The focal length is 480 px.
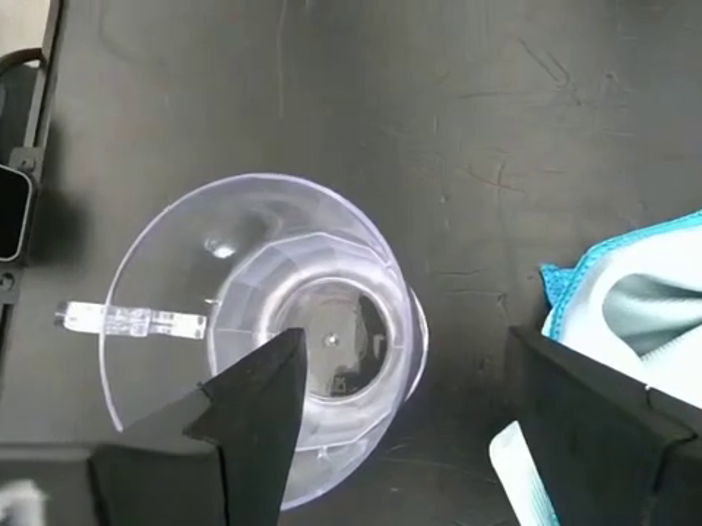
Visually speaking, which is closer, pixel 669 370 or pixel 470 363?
pixel 669 370

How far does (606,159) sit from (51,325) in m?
0.241

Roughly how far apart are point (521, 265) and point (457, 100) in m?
0.070

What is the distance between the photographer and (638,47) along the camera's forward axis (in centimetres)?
17.0

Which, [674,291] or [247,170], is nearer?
[674,291]

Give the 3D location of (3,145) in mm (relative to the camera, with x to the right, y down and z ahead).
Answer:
(-159, -54, 217)

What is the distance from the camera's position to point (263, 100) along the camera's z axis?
0.676 ft

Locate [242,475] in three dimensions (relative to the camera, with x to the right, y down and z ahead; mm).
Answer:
(-15, 29, 65)

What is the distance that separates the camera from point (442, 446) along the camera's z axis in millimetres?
165

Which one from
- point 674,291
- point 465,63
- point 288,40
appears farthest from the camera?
point 288,40

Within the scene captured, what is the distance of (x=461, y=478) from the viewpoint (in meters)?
0.162

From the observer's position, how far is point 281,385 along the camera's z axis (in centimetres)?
8.1

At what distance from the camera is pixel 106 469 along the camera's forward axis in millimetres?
36

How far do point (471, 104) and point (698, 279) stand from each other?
0.099 metres

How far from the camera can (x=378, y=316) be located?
0.173m

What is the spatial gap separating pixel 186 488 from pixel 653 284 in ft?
0.429

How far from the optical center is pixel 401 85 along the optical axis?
0.628ft

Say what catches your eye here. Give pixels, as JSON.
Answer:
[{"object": "clear glass cup", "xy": [261, 329]}]
